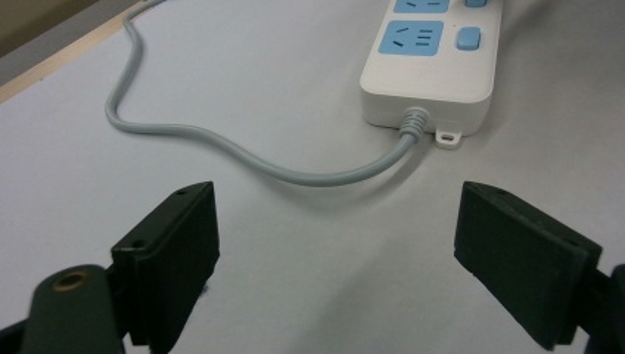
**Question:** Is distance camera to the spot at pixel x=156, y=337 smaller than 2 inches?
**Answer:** No

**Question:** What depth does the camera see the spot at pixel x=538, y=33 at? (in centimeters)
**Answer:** 21.5

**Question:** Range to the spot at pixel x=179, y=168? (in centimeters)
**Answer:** 22.0

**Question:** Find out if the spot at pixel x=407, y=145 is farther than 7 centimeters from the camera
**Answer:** Yes

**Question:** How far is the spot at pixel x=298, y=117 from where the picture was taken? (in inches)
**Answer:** 8.7

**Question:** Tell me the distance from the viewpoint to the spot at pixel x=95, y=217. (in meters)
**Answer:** 0.211

